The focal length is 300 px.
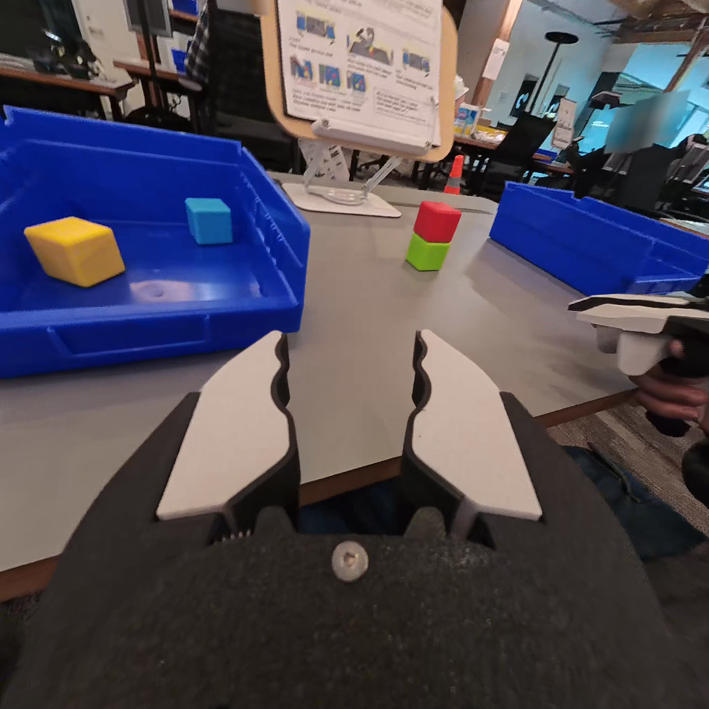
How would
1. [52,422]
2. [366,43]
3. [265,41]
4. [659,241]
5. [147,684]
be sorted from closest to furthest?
1. [147,684]
2. [52,422]
3. [265,41]
4. [366,43]
5. [659,241]

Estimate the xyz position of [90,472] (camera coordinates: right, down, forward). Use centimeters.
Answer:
(-13.7, 6.1, 15.5)

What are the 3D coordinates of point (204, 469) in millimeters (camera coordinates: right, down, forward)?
(-34, 26, 68)

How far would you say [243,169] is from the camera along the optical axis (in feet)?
1.156

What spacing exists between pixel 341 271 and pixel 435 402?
12.66 inches

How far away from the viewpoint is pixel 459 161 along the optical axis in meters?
1.836

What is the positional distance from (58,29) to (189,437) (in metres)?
3.129

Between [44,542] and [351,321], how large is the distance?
0.809ft

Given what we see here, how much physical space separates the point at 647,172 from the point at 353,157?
5.936 ft

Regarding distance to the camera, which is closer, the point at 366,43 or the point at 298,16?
the point at 298,16

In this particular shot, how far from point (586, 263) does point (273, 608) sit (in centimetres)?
59.1

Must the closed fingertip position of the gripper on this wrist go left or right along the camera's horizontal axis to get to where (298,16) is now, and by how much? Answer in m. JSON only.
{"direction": "left", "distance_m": 0.076}

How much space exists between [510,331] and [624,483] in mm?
202

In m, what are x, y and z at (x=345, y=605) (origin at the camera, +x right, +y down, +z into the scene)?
(-0.001, 0.037, 0.044)

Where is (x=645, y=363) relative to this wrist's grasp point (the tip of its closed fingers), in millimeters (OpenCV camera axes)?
(249, 17, 110)

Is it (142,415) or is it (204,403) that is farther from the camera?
(142,415)

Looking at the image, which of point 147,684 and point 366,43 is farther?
point 366,43

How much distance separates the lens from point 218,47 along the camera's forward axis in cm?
133.2

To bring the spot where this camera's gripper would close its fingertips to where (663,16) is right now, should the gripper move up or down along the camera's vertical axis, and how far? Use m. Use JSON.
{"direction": "up", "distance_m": 5.460}

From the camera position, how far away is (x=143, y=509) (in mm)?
60

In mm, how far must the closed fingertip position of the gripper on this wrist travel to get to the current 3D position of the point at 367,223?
471

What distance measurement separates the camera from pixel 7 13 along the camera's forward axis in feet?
5.922

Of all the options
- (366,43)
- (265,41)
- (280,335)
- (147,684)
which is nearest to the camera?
(147,684)

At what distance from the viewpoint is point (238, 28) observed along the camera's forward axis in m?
1.304

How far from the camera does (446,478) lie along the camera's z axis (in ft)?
0.217

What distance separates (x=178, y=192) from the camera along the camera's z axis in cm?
37.1

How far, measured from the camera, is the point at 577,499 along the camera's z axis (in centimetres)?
6.2
